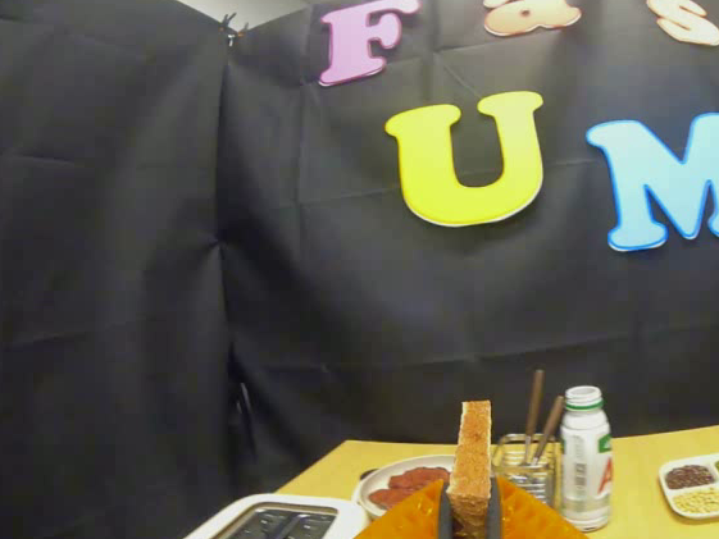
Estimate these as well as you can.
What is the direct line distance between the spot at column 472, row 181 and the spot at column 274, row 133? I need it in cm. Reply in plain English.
Around 50.5 centimetres, point to point.
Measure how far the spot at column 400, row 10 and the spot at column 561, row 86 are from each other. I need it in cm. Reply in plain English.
My estimate is 49.9 centimetres.
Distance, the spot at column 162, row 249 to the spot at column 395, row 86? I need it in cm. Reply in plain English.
Approximately 64.4 centimetres.
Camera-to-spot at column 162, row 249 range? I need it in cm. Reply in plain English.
It's roughly 87.1 centimetres from the lens.
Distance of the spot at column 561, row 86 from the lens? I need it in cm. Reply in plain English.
It's 69.6 centimetres away.
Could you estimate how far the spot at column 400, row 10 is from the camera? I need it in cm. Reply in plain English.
Roughly 88.3 centimetres from the viewpoint.
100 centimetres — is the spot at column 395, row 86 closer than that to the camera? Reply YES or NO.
YES
